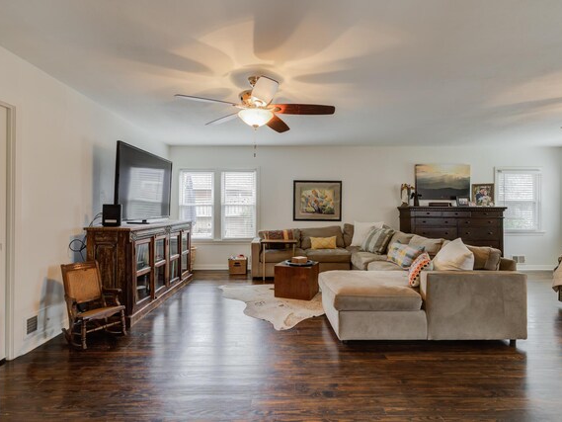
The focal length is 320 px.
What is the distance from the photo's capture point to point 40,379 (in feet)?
7.81

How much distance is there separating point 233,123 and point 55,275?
301 centimetres

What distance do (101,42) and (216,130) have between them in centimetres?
287

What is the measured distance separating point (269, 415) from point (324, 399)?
409 millimetres

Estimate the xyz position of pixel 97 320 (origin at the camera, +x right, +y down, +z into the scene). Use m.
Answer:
(-1.93, 1.15, 3.28)

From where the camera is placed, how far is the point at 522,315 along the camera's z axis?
3.05 metres

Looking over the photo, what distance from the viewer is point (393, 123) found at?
4.86 meters

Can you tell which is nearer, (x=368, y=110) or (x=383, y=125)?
(x=368, y=110)

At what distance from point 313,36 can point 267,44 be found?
1.21ft

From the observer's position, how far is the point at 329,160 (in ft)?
22.2

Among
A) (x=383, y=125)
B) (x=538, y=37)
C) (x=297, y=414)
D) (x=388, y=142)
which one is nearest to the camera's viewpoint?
(x=297, y=414)

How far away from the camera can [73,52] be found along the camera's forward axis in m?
2.60

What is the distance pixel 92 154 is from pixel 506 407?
4.60 m

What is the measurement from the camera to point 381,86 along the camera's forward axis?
3.36m

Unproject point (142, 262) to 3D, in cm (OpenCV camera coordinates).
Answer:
(-170, 63, 384)

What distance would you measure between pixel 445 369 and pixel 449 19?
264 centimetres

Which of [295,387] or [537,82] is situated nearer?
[295,387]

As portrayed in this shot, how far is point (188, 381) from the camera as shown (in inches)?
92.7

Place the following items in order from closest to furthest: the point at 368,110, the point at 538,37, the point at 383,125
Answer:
the point at 538,37
the point at 368,110
the point at 383,125

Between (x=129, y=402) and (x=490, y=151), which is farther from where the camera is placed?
(x=490, y=151)

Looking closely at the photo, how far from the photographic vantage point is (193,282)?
5.57m

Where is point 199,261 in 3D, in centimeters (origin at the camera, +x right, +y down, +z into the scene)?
(-174, 107, 666)

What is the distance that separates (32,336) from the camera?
2878mm
